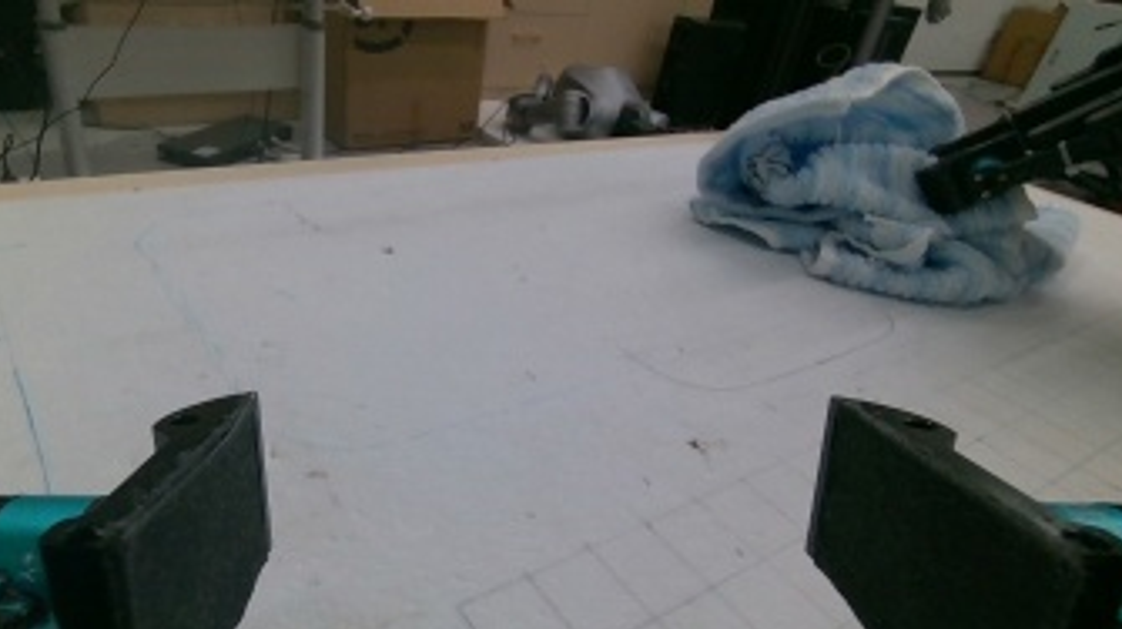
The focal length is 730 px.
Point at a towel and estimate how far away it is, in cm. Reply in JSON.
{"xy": [845, 192], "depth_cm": 33.8}
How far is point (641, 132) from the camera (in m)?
2.388
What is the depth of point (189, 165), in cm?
211.0
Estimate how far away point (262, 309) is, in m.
0.258
